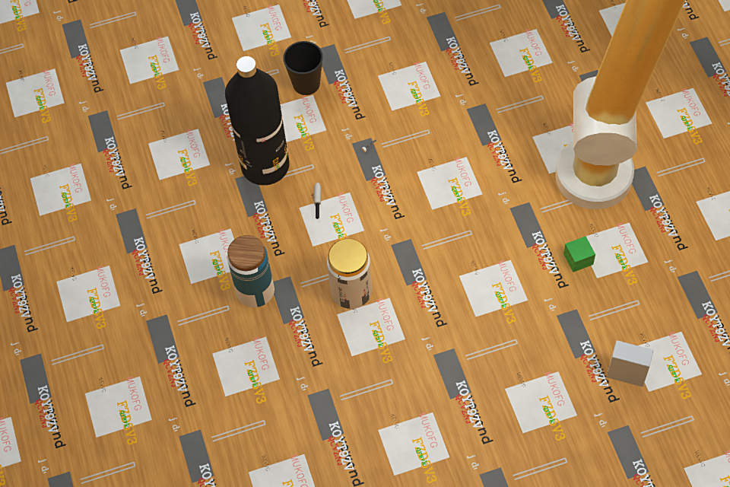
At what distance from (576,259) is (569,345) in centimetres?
14.9

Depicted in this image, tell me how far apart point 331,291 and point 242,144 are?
29.3 cm

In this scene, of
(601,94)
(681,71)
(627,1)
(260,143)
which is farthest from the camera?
(681,71)

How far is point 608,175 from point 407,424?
55.8cm

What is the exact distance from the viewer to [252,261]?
2.35m

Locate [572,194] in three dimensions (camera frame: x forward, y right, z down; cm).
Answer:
(252.5, 36.1, -8.5)

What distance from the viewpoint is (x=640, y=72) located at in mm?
2219

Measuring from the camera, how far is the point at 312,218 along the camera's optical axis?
8.385ft

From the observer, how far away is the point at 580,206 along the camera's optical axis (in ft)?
8.34

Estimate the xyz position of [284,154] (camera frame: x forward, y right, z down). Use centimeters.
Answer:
(254.8, -14.2, -15.6)

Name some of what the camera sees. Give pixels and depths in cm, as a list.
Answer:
- plug [317,198]: 256.0 cm
- bottle [257,124]: 241.6 cm

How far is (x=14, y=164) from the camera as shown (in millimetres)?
2632

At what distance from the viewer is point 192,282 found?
250.5 centimetres

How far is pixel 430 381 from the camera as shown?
2402 mm

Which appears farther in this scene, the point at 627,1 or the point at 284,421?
the point at 284,421

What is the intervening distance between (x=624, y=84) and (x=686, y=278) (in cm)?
40.6

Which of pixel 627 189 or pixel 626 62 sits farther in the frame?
pixel 627 189

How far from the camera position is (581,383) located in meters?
2.39
